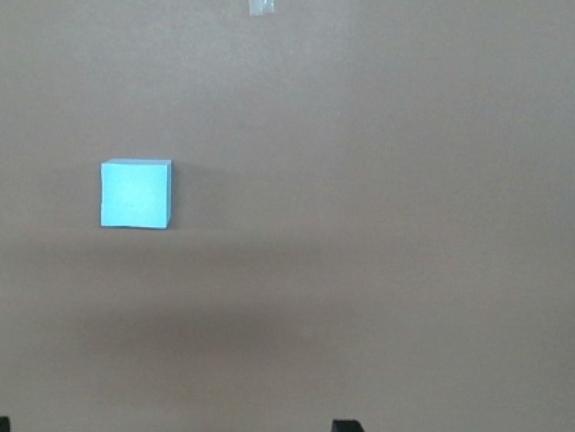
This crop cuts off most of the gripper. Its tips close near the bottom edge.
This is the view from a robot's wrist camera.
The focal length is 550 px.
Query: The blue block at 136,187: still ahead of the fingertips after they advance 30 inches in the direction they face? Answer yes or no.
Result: no
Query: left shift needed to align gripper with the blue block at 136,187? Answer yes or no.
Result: yes
